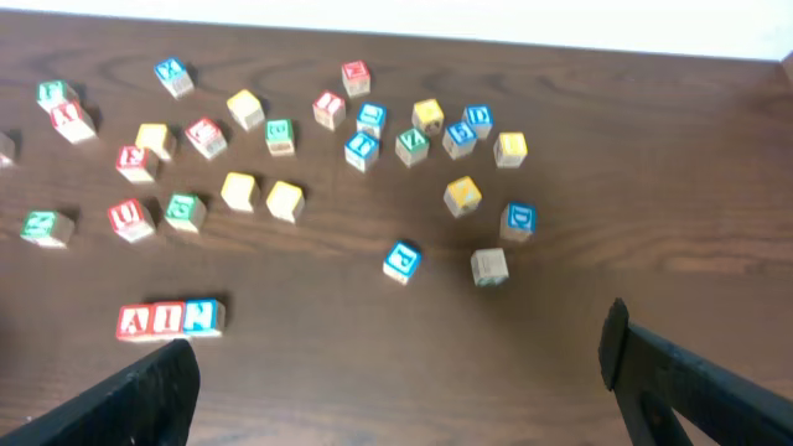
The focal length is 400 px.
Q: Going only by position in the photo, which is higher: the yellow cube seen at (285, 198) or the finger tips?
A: the yellow cube seen at (285, 198)
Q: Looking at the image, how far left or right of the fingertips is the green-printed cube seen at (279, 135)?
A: 13.7 cm left
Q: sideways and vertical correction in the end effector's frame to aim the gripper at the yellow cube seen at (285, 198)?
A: 12.0 cm left; 9.1 cm down
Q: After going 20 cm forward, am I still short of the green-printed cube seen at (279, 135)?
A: yes
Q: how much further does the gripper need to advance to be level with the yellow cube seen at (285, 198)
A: approx. 34.1 cm
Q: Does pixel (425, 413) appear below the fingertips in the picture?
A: yes
